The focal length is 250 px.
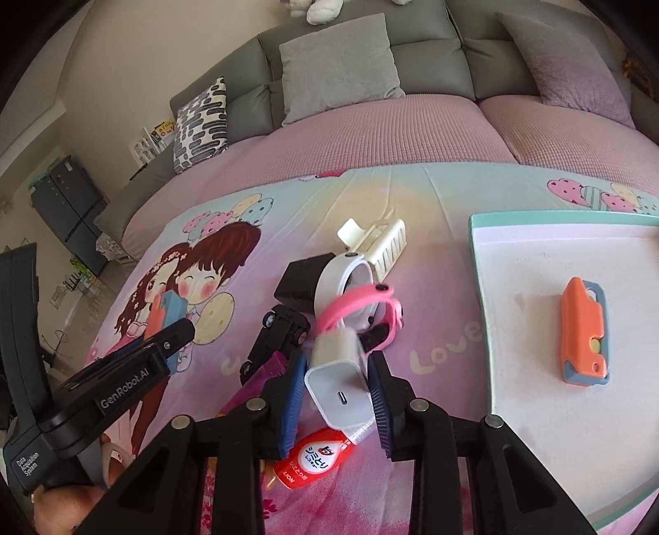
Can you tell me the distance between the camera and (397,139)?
0.379m

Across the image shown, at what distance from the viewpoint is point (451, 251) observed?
196 millimetres

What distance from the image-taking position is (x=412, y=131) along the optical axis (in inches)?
14.99

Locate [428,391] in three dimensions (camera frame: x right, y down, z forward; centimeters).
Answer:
(5.9, 6.3, 14.2)

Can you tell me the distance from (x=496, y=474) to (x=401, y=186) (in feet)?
0.937

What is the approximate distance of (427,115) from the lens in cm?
41.8

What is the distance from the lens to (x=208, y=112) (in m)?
0.780

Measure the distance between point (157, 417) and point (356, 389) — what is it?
0.230 metres

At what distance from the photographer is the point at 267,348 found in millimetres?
177

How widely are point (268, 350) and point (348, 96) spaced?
74.0cm

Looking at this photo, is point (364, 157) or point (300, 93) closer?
point (364, 157)

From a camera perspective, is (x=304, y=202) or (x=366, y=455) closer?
(x=366, y=455)

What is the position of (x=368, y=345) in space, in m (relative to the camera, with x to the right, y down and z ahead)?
(0.023, 0.036, 0.164)

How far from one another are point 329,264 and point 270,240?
141 mm

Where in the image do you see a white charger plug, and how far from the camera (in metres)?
[338, 375], 0.108 metres

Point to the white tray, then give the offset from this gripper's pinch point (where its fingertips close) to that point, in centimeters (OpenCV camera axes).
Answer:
[535, 390], offset (12.2, 2.5, -2.0)

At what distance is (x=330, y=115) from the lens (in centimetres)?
58.7

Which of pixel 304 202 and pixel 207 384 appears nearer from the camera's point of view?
pixel 207 384

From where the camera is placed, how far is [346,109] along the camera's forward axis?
580mm
